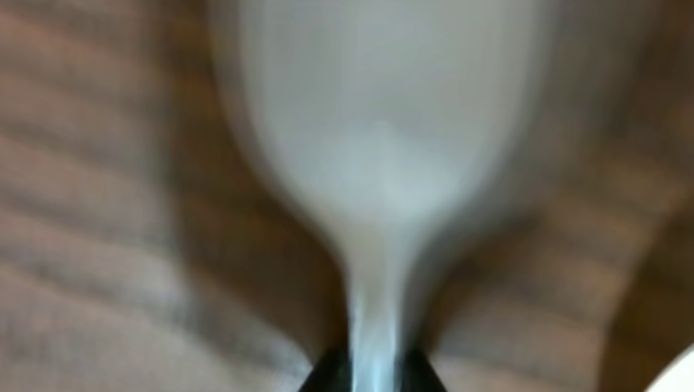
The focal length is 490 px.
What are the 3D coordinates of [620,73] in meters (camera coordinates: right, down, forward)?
(0.044, -0.020, 0.076)

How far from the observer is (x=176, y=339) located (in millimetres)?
93

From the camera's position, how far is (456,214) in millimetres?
83

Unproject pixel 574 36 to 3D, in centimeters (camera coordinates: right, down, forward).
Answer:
(3.5, -2.5, 7.4)

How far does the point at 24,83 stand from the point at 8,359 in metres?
0.054

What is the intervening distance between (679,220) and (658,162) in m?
0.013

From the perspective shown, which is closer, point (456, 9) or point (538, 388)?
point (456, 9)

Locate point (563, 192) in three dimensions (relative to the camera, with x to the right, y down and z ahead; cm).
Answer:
(3.8, -0.1, 8.3)

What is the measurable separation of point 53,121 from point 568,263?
0.298 ft

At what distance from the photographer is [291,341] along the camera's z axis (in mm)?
94

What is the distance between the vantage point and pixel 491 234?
0.086m

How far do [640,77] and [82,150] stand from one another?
9.1cm

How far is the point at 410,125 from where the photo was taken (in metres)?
0.077

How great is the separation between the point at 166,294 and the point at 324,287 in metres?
0.029

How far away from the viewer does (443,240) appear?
85 millimetres

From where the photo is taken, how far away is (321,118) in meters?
0.078

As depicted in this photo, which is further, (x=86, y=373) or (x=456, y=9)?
(x=86, y=373)

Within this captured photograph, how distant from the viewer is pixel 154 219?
3.35 inches

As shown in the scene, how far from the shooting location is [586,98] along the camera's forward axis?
7.8 centimetres
